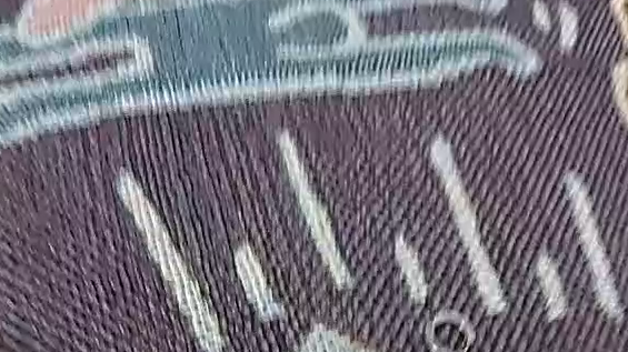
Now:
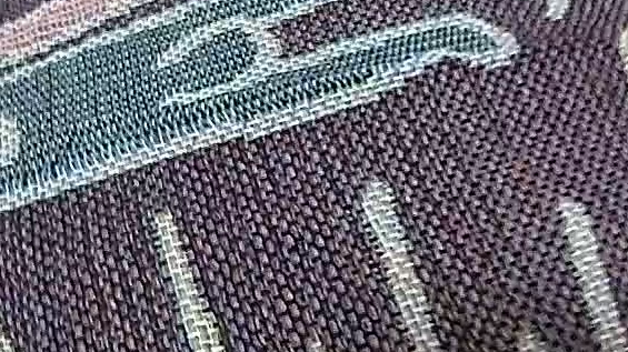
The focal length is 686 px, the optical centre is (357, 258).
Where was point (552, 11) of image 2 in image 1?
[564, 43]
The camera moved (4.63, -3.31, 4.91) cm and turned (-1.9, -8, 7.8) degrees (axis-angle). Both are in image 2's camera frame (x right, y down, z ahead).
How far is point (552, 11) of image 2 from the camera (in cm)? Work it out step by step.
Same point in image 1: (564, 43)
Lens distortion: too large to triangulate
Estimated depth ≈ 19.7 cm
